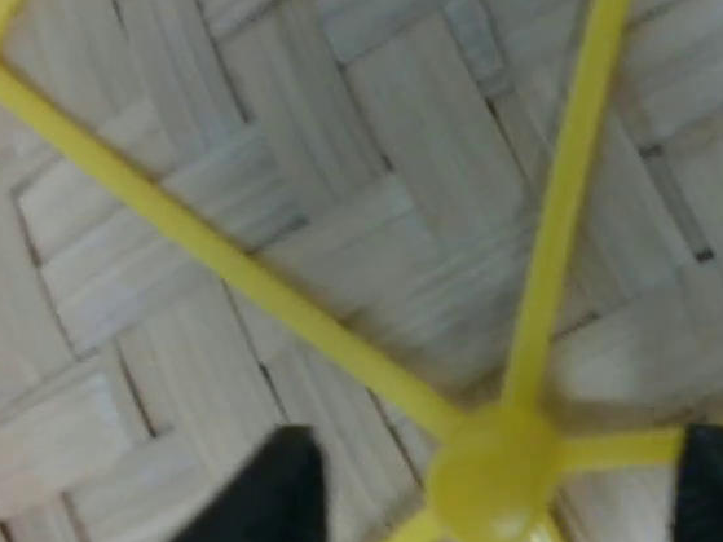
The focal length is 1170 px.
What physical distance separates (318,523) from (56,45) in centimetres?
10.0

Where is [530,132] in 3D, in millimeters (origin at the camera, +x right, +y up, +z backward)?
(22, 18, -153)

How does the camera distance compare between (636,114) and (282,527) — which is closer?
(282,527)

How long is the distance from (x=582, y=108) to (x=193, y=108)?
5.7cm

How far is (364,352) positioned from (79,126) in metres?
0.057

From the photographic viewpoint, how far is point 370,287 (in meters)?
0.163

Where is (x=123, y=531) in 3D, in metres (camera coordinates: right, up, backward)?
(-0.035, -0.038, -0.179)

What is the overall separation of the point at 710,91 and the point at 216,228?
0.073m

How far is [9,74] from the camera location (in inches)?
7.30

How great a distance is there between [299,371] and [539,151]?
4.6 centimetres

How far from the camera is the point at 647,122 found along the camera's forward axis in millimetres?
147

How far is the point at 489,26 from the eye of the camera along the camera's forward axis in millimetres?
154

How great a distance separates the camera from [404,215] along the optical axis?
6.33 inches

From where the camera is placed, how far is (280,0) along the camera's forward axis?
0.165m

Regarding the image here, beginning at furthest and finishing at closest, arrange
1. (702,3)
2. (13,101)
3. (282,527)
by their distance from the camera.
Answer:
1. (13,101)
2. (702,3)
3. (282,527)

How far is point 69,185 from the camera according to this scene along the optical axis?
18.0 cm

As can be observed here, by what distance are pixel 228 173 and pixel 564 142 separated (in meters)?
0.050

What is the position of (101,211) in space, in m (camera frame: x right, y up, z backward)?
(-0.038, 0.009, -0.178)

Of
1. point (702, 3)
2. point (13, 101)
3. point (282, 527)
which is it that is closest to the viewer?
point (282, 527)

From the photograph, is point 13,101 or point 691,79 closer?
point 691,79

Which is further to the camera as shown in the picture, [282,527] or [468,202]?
[468,202]

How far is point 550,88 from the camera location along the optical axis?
15.1cm

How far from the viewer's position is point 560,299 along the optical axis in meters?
0.153
